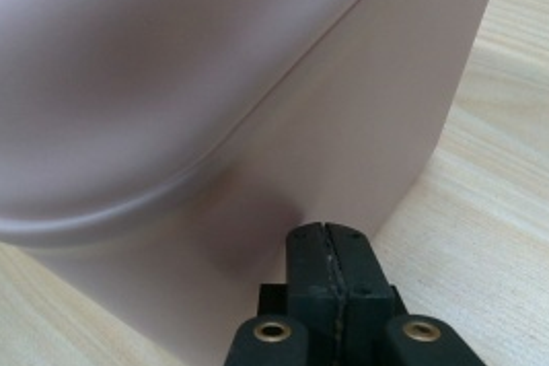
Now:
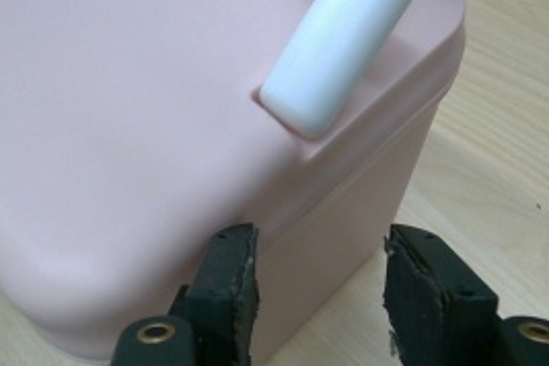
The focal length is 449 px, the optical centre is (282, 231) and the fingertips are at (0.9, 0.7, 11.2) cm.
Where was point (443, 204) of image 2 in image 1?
[488, 114]
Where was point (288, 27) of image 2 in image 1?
out of view
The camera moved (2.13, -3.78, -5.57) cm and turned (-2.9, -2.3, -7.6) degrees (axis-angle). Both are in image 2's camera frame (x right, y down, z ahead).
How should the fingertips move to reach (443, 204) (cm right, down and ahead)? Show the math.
Same point in image 1: (488, 114)
Lens distortion: small
With the camera's turn undone = (488, 114) rotated by (2.9, 2.3, 7.6) degrees = (529, 117)
Disparity in y = 117 - 204 = -87 px
Pixels from centre = 117 - 231 = -114 px
Depth = (focal length * move down - pixels from centre * move ahead) / disparity = (449 * (-3.78) - (-114) * (-5.57)) / (-87) = (-1697.22 - 634.98) / (-87) = -2332.2 / (-87) = 26.8 cm
Right of the camera = (x - centre x) * depth / focal length = (443 - 282) * 26.8 / 449 = 9.6 cm
Down from the camera = (y - centre y) * depth / focal length = (204 - 231) * 26.8 / 449 = -1.6 cm
Offset = (right, down, depth) - fingertips = (9.6, -1.6, 26.8) - (0.9, 0.7, 11.2) = (8.7, -2.3, 15.6) cm
Between the fingers? no
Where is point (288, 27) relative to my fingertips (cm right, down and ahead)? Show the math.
Same point in image 1: out of view, so can't triangulate
Depth by eye ≈ 9.8 cm
Right of the camera = (x - centre x) * depth / focal length = (288 - 282) * 9.8 / 449 = 0.1 cm
Down from the camera = (y - centre y) * depth / focal length = (27 - 231) * 9.8 / 449 = -4.5 cm
Offset = (right, down, depth) - fingertips = (0.1, -4.5, 9.8) - (0.9, 0.7, 11.2) = (-0.8, -5.2, -1.4) cm
Between the fingers? no
